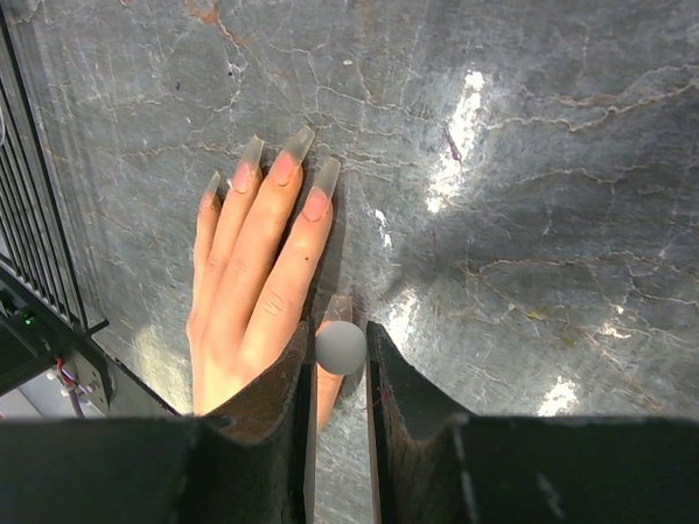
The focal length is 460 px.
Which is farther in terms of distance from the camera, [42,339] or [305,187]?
[42,339]

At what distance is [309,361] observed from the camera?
0.110 metres

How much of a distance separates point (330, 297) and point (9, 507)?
0.159 metres

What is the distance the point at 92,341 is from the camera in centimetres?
40.3

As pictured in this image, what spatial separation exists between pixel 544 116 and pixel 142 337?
30.8 cm

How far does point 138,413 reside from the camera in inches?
16.10

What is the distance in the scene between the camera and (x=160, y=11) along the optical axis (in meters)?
0.174

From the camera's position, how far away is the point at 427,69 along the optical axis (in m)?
0.125

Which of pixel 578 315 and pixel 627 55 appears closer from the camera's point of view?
pixel 627 55

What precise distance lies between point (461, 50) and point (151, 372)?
33.0cm

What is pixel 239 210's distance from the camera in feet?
0.589

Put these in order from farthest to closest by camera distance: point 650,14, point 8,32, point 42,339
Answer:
1. point 42,339
2. point 8,32
3. point 650,14

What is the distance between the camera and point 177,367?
0.316 metres

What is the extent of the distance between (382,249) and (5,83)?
24.3 cm

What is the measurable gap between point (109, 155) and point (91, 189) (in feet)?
0.137

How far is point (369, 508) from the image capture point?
9.78 inches

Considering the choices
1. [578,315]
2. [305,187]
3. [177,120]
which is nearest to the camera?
[578,315]

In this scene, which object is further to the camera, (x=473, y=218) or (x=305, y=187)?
(x=305, y=187)

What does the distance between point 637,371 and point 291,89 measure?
13.8 centimetres

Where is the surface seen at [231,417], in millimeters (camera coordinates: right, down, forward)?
(-20, 26, 76)

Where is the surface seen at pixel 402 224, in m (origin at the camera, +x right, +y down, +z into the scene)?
(0.017, -0.012, 0.152)

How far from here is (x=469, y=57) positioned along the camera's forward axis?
117 mm

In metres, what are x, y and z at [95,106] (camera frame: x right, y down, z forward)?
(-0.129, -0.079, 0.231)
